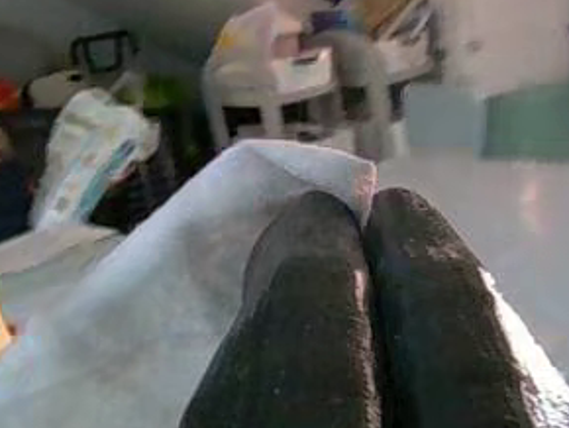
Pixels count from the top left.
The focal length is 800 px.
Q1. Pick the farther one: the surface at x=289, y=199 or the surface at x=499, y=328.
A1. the surface at x=289, y=199

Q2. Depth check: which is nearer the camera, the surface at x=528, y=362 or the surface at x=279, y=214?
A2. the surface at x=528, y=362

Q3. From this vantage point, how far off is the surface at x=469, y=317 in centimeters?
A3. 6.7 cm

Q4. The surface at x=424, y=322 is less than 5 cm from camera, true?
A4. no

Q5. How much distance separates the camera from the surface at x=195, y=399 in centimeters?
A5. 6.5 cm

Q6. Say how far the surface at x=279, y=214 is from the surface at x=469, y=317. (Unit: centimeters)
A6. 3.0 cm

